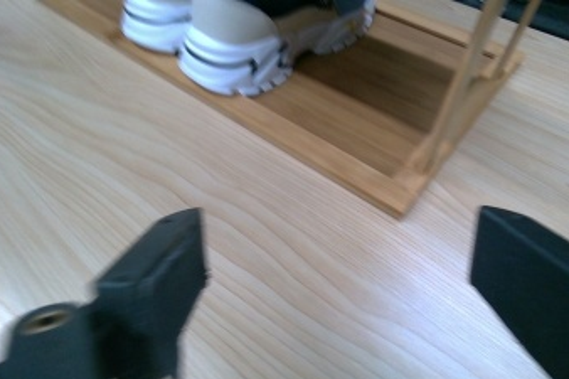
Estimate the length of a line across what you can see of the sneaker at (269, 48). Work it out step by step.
Physical size: about 14.5 cm
Endpoints: (180, 48), (342, 48)
Size in pixels = 342 - 180 = 162 px
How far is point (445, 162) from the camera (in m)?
0.27
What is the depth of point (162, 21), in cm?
30.7
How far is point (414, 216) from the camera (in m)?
0.24
